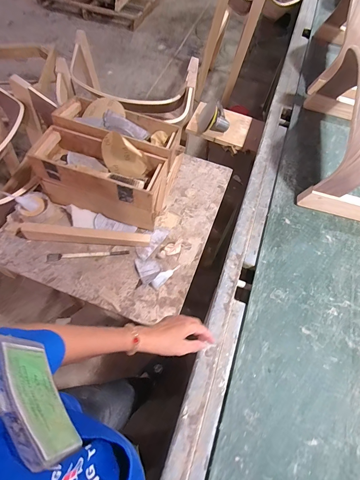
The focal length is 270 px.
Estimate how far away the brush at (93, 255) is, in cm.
71.4
